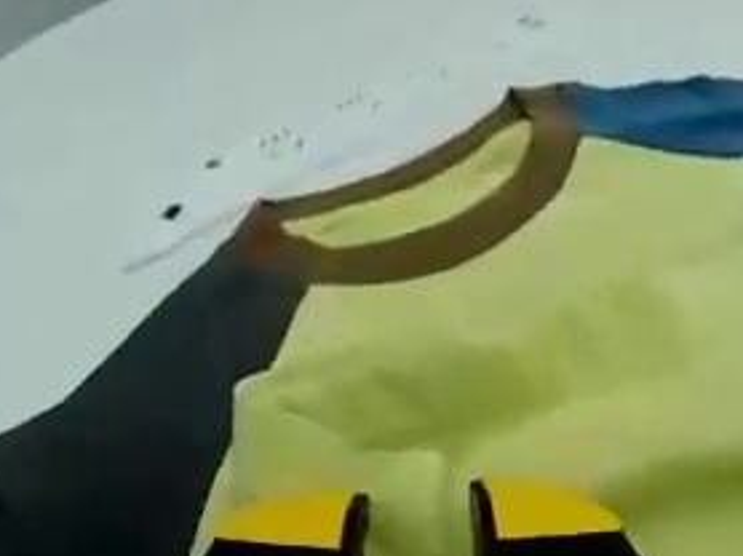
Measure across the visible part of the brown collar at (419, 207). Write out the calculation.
Actual size ~ 12.3 cm
Edge pixels: (282, 268), (578, 138)
Apparent size = sqrt((578 - 282)**2 + (268 - 138)**2) = 323 px
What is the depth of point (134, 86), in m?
0.364
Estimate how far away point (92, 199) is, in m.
0.259
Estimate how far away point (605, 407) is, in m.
0.132
